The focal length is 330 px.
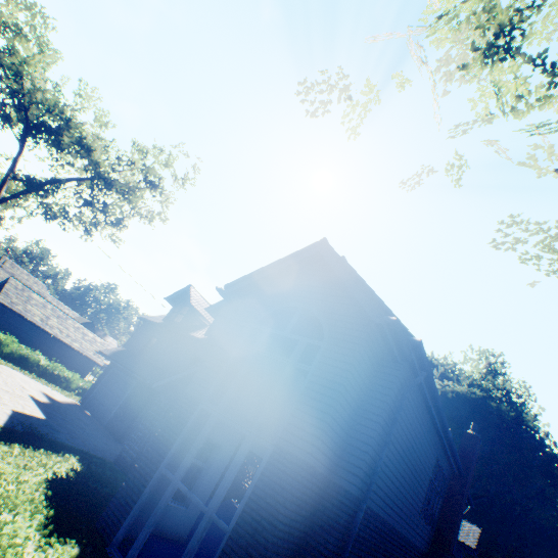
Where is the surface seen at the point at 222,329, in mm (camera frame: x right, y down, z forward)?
(-3497, 3151, 19698)

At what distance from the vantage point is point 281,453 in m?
6.36

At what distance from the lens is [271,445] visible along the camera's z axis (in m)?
6.56

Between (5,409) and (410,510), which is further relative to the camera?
(5,409)

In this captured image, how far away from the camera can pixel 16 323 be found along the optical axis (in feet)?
89.4

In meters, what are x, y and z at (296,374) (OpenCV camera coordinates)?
(0.71, 3.95, 13.24)

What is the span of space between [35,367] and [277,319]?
2635 centimetres

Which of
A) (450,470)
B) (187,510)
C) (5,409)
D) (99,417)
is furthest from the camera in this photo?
(99,417)

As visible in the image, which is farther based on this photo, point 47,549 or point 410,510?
point 410,510

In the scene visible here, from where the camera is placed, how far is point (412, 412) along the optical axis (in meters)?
8.75

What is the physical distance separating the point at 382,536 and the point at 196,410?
5656 mm

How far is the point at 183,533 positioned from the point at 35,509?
4587mm

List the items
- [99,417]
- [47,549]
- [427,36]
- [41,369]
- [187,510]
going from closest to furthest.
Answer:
[427,36]
[47,549]
[187,510]
[99,417]
[41,369]

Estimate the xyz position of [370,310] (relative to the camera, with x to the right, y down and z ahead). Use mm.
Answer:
(1953, 696, 7130)

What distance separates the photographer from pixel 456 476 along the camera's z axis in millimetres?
13574

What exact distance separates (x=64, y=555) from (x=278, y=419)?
7.92m

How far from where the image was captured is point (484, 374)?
4502 cm

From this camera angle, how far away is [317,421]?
6493 millimetres

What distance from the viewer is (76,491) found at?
26.6 ft

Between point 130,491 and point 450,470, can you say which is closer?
point 130,491

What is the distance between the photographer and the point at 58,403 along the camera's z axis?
16.9 metres

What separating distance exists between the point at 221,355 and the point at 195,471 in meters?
5.16

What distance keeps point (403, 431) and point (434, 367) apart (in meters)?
47.4
